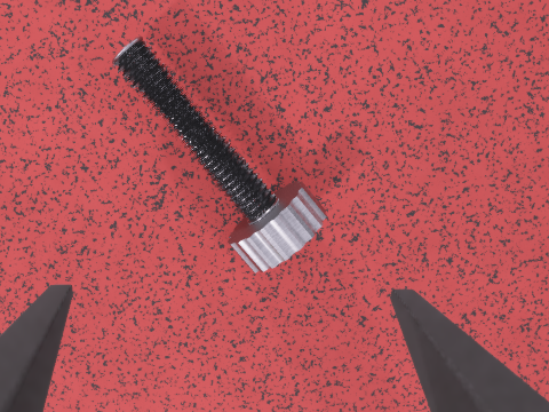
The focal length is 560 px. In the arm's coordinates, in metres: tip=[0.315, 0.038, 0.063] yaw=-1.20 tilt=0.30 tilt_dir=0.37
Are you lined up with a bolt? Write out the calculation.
Bolt: at (264, 212)
Going straight down, the gripper lands at: (216, 203)
Offset right in the image ~ 0.022 m
Offset up in the image ~ 0.001 m
Image right, in the arm's axes = (cos(yaw), sin(yaw)) = (cos(-1.20), sin(-1.20)) = (0.362, -0.932)
Image up, in the arm's axes = (-sin(yaw), cos(yaw)) = (0.932, 0.362)
Move = offset right * image right + offset up * image up = 0.022 * (0.362, -0.932) + 0.001 * (0.932, 0.362) = (0.009, -0.020) m
New position = tip + move = (0.315, 0.038) + (0.009, -0.020) = (0.324, 0.018) m
Length of the move = sqrt(0.009**2 + (-0.020)**2) = 0.022 m
Lined up (within 0.02 m)? 0.022 >= 0.02, so no
